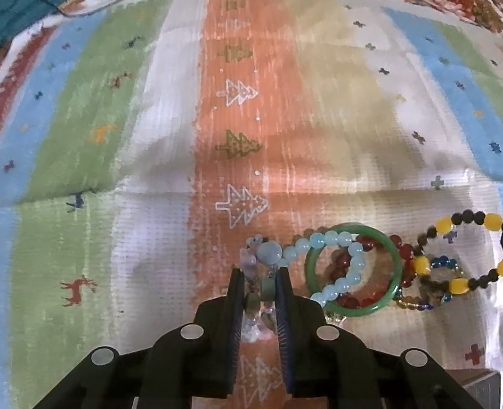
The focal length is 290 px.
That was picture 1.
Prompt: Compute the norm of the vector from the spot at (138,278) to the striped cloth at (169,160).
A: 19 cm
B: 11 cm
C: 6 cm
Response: B: 11 cm

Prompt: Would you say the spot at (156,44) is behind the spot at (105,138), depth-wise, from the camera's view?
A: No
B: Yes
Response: B: Yes

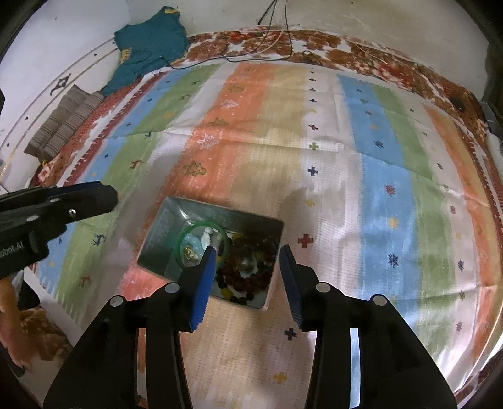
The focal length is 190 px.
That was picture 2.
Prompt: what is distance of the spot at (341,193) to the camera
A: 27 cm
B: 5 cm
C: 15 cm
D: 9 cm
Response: A: 27 cm

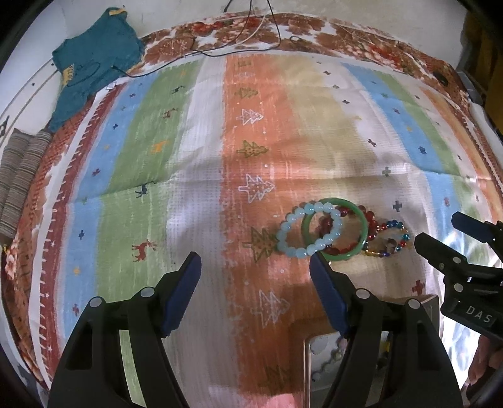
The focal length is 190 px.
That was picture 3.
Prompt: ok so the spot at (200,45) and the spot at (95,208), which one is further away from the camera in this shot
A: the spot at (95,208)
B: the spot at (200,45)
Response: B: the spot at (200,45)

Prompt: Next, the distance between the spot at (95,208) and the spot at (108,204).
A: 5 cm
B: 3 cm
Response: B: 3 cm

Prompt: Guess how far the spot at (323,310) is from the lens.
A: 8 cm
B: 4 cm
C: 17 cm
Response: C: 17 cm

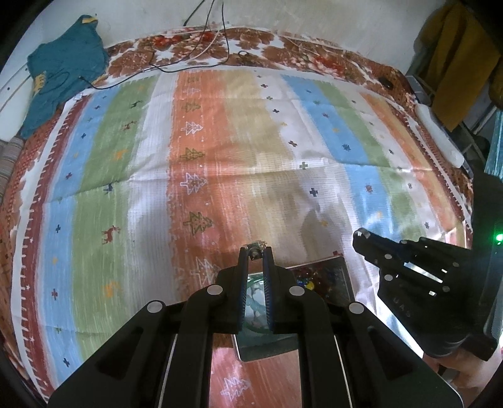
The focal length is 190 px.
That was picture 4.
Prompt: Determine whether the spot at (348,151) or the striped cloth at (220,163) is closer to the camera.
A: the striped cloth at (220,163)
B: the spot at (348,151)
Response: A: the striped cloth at (220,163)

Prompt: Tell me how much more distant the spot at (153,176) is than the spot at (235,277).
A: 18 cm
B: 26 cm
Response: A: 18 cm

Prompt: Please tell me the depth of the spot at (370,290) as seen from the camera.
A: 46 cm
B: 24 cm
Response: B: 24 cm

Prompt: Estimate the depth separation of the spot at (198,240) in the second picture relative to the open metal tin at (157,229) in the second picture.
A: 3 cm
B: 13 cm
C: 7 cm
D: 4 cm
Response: D: 4 cm

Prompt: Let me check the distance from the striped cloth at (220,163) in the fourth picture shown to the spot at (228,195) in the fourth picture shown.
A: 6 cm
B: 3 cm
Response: A: 6 cm

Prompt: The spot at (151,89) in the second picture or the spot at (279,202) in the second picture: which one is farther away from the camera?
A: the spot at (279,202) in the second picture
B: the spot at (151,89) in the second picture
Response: B: the spot at (151,89) in the second picture

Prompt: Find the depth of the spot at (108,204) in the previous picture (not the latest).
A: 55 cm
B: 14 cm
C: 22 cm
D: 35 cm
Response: C: 22 cm

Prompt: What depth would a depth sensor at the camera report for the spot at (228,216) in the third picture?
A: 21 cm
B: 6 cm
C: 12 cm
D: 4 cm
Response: A: 21 cm

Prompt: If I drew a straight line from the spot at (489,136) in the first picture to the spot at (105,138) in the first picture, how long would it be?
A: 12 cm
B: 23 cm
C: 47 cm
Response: C: 47 cm

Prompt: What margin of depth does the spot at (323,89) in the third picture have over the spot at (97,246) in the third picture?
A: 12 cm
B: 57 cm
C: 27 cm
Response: A: 12 cm

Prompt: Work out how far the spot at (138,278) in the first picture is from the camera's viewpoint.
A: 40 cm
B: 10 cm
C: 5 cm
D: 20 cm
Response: D: 20 cm

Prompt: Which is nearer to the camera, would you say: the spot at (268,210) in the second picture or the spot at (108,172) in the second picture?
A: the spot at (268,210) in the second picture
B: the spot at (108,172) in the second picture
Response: A: the spot at (268,210) in the second picture

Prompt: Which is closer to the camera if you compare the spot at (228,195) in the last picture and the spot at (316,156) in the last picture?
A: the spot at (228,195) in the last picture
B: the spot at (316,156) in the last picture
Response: A: the spot at (228,195) in the last picture

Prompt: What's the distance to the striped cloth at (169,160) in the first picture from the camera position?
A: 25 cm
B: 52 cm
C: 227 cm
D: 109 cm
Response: A: 25 cm

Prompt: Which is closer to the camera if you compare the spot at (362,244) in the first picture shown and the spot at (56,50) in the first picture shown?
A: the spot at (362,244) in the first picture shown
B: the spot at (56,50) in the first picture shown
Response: A: the spot at (362,244) in the first picture shown

